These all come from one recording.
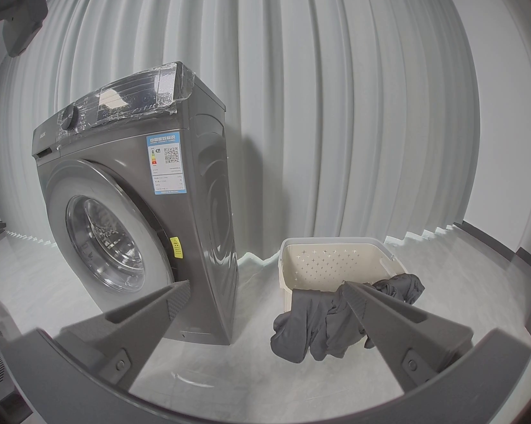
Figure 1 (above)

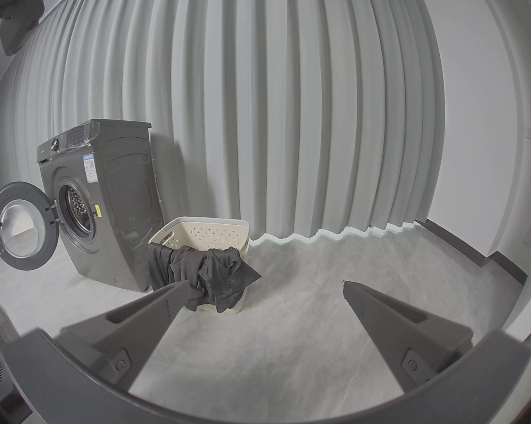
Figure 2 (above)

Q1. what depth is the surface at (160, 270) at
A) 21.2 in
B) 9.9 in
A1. A

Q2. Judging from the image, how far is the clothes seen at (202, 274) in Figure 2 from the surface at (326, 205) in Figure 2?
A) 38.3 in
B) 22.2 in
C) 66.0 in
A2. A

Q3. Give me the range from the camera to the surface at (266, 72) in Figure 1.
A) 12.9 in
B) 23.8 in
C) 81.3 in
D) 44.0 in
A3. B

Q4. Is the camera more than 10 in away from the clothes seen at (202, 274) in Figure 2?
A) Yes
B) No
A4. A

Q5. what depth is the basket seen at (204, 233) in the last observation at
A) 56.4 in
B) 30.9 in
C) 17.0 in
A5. B

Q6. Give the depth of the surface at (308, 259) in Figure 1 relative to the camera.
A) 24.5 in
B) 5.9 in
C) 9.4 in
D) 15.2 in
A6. A

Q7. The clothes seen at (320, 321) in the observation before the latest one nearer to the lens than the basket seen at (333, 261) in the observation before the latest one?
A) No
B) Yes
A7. B

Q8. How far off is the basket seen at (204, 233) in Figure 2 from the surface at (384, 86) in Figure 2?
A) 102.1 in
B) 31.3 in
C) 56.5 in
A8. C

